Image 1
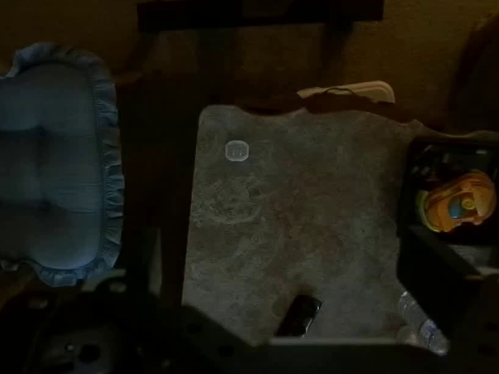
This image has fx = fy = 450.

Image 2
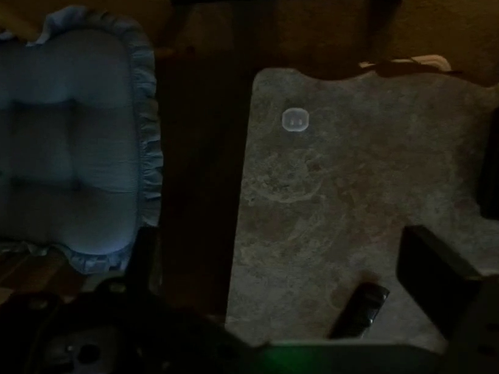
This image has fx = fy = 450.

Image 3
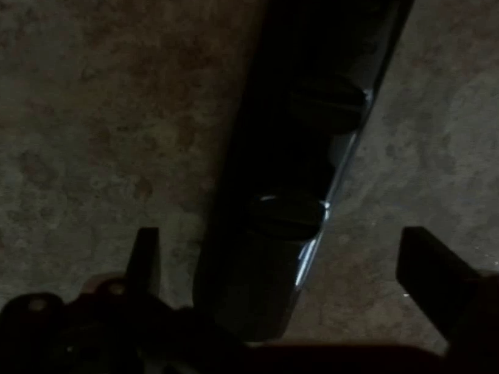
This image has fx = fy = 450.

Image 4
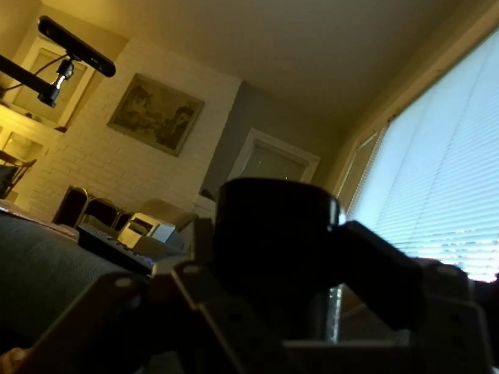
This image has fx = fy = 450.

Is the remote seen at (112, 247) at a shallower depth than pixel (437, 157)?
yes
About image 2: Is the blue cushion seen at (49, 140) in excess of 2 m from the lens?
no
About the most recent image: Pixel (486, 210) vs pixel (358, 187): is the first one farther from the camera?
no
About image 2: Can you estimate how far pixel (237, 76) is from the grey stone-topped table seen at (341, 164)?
approx. 0.629 m
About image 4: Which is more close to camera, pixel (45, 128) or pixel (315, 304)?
pixel (315, 304)
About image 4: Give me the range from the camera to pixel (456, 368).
approx. 0.083 m
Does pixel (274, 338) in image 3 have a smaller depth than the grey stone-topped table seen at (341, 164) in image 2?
yes
